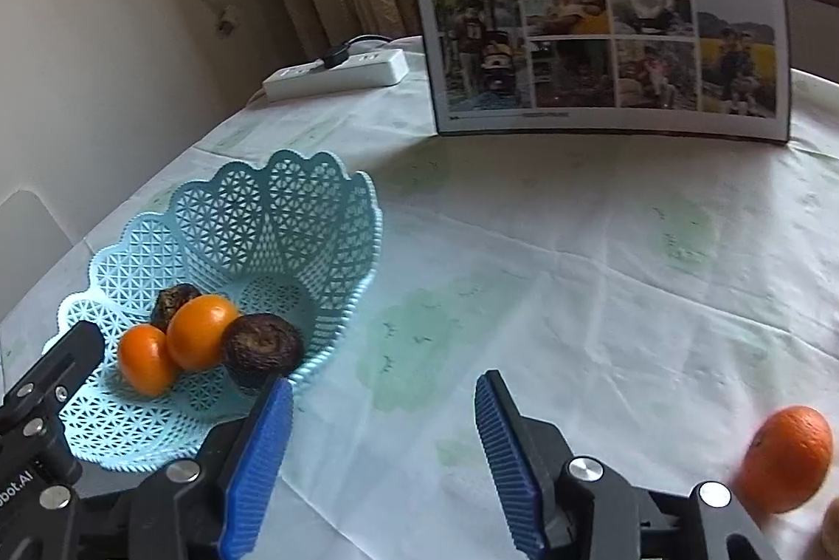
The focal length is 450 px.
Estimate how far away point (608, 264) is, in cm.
21.6
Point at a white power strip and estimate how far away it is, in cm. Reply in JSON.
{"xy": [381, 67], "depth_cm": 46.2}
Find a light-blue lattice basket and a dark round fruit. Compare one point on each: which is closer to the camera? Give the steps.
Light-blue lattice basket: at (283, 237), depth ≈ 28.9 cm
Dark round fruit: at (263, 347), depth ≈ 21.0 cm
Depths: 21.0 < 28.9
Closer to the camera: dark round fruit
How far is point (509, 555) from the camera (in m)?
0.135
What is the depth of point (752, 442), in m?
0.115
